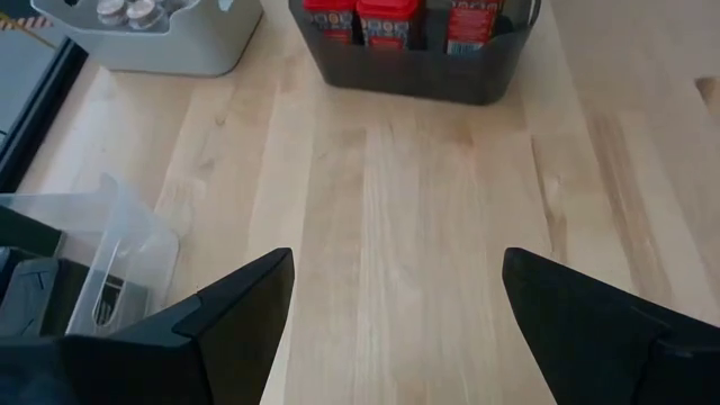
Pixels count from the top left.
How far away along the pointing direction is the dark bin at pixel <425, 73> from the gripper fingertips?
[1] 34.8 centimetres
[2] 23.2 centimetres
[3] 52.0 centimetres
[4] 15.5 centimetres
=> 2
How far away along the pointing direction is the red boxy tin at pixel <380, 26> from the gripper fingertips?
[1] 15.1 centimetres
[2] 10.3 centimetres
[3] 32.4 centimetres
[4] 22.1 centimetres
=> 4
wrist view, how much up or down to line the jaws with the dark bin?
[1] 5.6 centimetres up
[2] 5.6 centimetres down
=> 1
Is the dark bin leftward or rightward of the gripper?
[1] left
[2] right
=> 2
